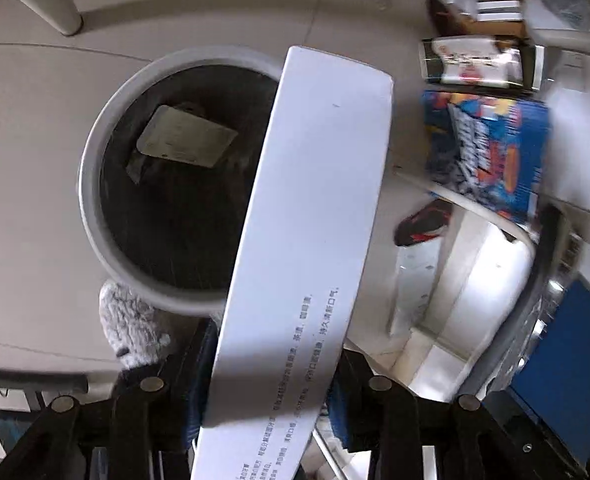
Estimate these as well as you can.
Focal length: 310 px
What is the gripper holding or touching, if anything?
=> A long white printed box
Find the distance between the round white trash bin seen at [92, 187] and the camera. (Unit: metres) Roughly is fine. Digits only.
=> 0.20
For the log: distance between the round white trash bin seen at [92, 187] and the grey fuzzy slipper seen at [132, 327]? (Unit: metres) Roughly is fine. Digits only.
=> 0.32
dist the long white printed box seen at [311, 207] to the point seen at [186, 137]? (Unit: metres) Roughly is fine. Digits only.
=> 0.33
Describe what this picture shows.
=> A black gripper has a long white box with printed text between its jaws, above a tiled floor with a round, dark-lined bin and assorted packages and other items around it.
